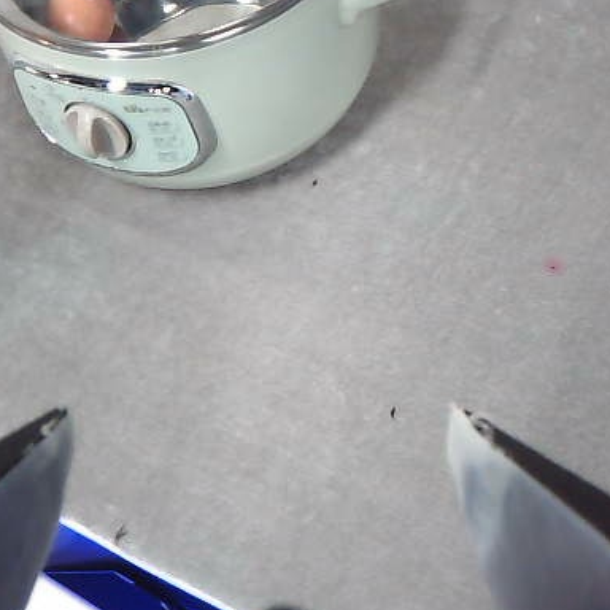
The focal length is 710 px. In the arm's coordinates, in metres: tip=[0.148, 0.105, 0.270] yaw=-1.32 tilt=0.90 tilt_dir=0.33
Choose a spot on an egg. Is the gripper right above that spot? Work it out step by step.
Egg: at (77, 16)
Going straight down, the gripper lands at: (323, 598)
Offset right in the picture ≈ -0.144 m
Offset up in the picture ≈ 0.334 m
Picture right, in the arm's axes = (cos(yaw), sin(yaw)) = (cos(-1.32), sin(-1.32)) = (0.248, -0.969)
Picture up, in the arm's axes = (-sin(yaw), cos(yaw)) = (0.969, 0.248)
Move = offset right × picture right + offset up × picture up = -0.144 × (0.248, -0.969) + 0.334 × (0.969, 0.248) = (0.288, 0.222) m
Target = tip + move = (0.148, 0.105) + (0.288, 0.222) = (0.436, 0.327) m
Distance to move = √(0.288² + 0.222²) = 0.364 m
Lined up (within 0.02 m)? 0.364 ≥ 0.02, so no
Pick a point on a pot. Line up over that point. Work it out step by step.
Pot: at (186, 45)
Going straight down, the gripper lands at: (323, 598)
Offset right in the picture ≈ -0.056 m
Offset up in the picture ≈ 0.240 m
Picture right, in the arm's axes = (cos(yaw), sin(yaw)) = (cos(-1.32), sin(-1.32)) = (0.248, -0.969)
Picture up, in the arm's axes = (-sin(yaw), cos(yaw)) = (0.969, 0.248)
Move = offset right × picture right + offset up × picture up = -0.056 × (0.248, -0.969) + 0.240 × (0.969, 0.248) = (0.219, 0.114) m
Target = tip + move = (0.148, 0.105) + (0.219, 0.114) = (0.367, 0.219) m
Distance to move = √(0.219² + 0.114²) = 0.247 m
Lined up to begin with (within 0.02 m)? 0.247 ≥ 0.02, so no
